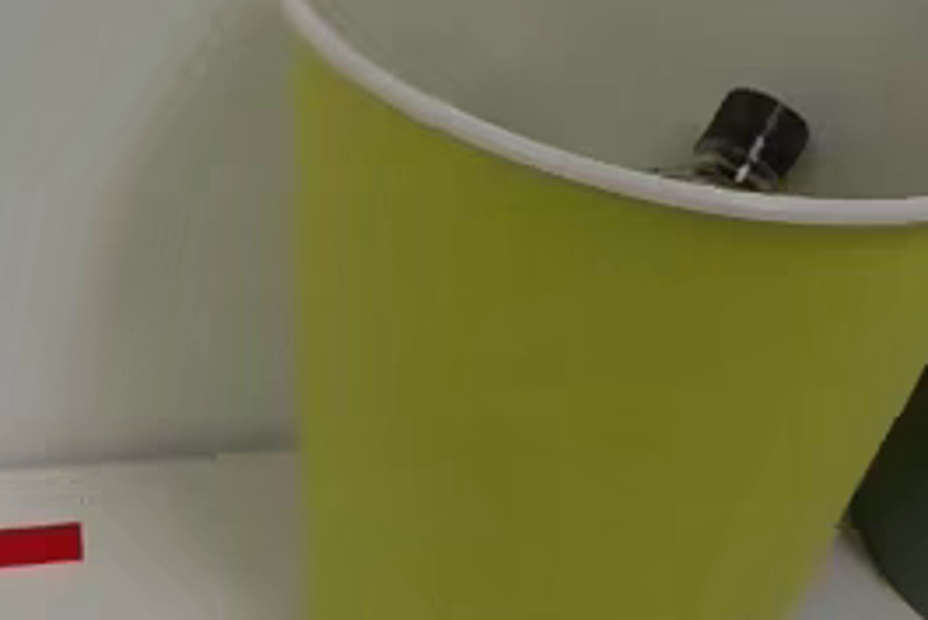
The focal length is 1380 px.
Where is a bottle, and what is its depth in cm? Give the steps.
Location: (751, 141)
Edges: (708, 127), (789, 168)
Apparent size = √((789 - 708)² + (168 - 127)²) = 91 px
Actual size ≈ 3.0 cm
Depth = focal length × actual size / apparent size = 1380 × 3.0 / 91 = 45.5 cm
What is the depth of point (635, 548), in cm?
35.9
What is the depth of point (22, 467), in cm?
50.4
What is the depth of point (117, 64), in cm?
41.4
